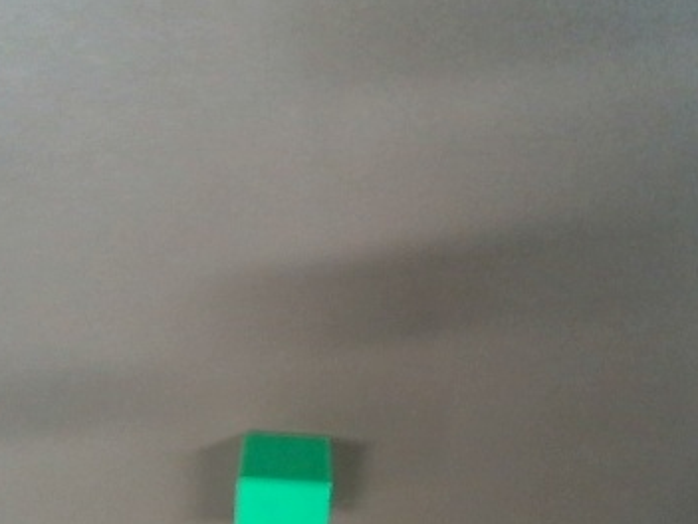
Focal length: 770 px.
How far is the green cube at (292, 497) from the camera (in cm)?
27.3
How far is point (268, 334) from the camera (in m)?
0.28
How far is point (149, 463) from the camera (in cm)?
29.7
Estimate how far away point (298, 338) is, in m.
0.28
